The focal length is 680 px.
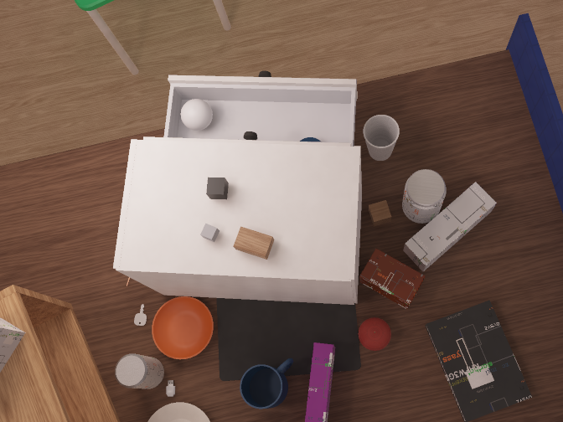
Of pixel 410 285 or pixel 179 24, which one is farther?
pixel 179 24

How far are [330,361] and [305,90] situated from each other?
1.814 feet

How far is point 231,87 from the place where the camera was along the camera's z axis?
1.434 m

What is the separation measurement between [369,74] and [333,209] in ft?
4.428

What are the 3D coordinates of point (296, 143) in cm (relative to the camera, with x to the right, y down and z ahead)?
(2.7, -12.5, 126.5)

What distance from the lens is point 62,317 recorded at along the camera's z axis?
151.5cm

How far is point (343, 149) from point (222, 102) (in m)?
0.377

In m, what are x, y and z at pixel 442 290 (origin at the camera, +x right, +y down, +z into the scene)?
(0.343, 0.170, 1.443)

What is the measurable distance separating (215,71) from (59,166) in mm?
1022

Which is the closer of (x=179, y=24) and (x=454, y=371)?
(x=454, y=371)

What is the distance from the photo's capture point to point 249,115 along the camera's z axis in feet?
4.863

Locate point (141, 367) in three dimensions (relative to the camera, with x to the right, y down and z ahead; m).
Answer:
(-0.274, 0.306, 1.356)

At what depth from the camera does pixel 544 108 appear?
4.658 ft

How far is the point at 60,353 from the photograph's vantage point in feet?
4.900

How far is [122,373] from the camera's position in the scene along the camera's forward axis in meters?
1.357

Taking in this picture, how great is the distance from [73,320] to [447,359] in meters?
0.803

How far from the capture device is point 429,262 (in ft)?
4.569

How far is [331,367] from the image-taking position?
1.359 meters

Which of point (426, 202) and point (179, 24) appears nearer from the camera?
point (426, 202)

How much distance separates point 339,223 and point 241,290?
0.902 feet

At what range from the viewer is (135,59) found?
8.458 feet
